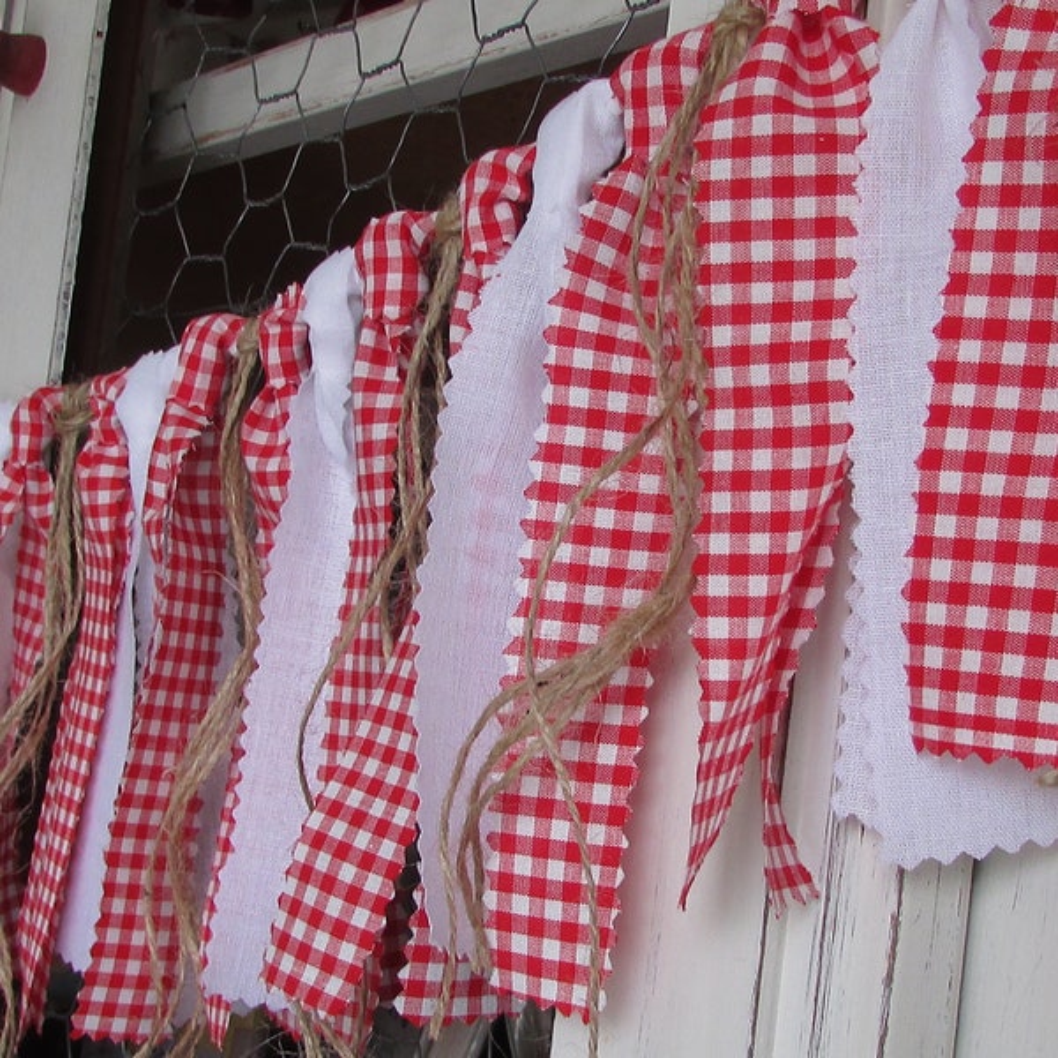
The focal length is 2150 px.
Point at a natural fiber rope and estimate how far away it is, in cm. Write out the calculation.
Location: (409, 464)
Edge pixels: (309, 808), (457, 200)
Apparent span = sqrt((457 - 309)**2 + (808 - 200)**2) = 626 px
Real span ~ 15.0 cm
Depth = focal length * real span / apparent span = 2150 * 15.0 / 626 = 51.5 cm
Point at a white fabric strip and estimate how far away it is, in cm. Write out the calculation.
Location: (492, 469)
Edge pixels: (436, 942), (584, 89)
Apparent span = sqrt((584 - 436)**2 + (942 - 89)**2) = 866 px
Real span ~ 18.7 cm
Depth = focal length * real span / apparent span = 2150 * 18.7 / 866 = 46.4 cm
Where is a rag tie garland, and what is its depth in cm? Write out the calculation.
Location: (584, 579)
Edge pixels: (542, 1002), (640, 50)
Apparent span = sqrt((640 - 542)**2 + (1002 - 50)**2) = 957 px
Real span ~ 19.7 cm
Depth = focal length * real span / apparent span = 2150 * 19.7 / 957 = 44.3 cm
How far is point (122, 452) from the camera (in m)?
0.61
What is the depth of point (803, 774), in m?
0.43
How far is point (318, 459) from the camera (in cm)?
53.6
